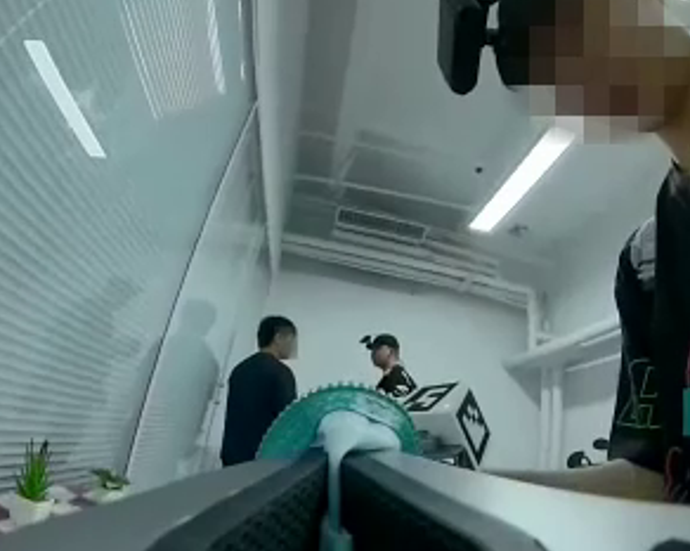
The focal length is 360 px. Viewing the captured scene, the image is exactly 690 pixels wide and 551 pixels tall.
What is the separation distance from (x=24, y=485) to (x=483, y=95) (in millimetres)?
3018

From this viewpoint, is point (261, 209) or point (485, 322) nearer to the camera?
point (261, 209)

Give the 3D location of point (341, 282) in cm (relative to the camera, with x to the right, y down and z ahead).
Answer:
(-3.6, 7.8, 381.1)

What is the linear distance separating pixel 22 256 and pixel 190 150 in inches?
25.79

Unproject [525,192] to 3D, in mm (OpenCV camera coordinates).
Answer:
(1312, -591, 2411)

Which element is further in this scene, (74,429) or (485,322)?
(485,322)

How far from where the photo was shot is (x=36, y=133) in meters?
0.41

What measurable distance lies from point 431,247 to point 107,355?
10.733 ft

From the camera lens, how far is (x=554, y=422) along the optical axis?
3.20 m

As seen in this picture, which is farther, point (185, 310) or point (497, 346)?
point (497, 346)

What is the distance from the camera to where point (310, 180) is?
350.1cm

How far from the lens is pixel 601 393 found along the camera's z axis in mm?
2866

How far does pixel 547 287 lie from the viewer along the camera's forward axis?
3887mm

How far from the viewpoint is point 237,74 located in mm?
1232

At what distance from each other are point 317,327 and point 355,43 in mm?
2541

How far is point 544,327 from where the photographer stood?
3.73 m

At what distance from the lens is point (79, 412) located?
65.1 centimetres
